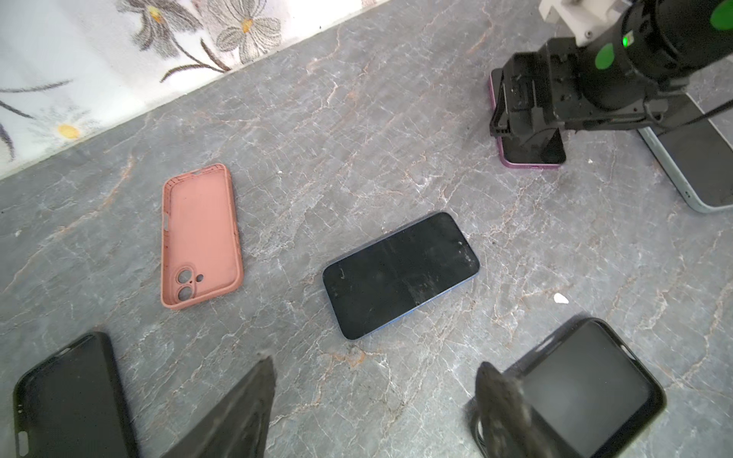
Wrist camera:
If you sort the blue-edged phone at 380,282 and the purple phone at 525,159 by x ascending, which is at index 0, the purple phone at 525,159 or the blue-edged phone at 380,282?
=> the blue-edged phone
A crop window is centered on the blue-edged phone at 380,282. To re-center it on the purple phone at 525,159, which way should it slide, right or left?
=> right
